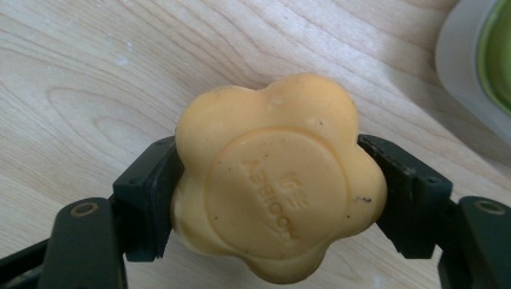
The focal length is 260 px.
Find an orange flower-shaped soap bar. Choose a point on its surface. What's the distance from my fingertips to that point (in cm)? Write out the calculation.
Where the fingertips would meet: at (275, 164), depth ≈ 11.2 cm
Orange flower-shaped soap bar: at (281, 192), depth ≈ 6.5 cm
Forward = object depth - fingertip depth = 6.5 - 11.2 = -4.7 cm
Right of the fingertips ≈ -0.2 cm
Down from the fingertips ≈ 0.3 cm
Straight-line distance = √(forward² + right² + down²) = √((-4.7)² + (-0.2)² + 0.3²) = 4.7 cm
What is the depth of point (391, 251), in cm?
13.6
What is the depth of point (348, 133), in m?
0.068
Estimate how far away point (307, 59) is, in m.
0.107
